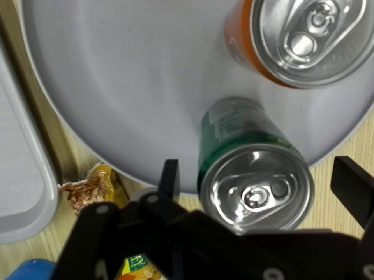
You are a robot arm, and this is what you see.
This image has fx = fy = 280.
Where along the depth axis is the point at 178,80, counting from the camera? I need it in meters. 0.222
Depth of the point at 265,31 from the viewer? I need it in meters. 0.110
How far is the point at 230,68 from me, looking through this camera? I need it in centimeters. 21.6
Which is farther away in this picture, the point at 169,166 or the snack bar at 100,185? snack bar at 100,185
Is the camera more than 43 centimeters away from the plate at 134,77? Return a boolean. False
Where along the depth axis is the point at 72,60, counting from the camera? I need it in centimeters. 22.1
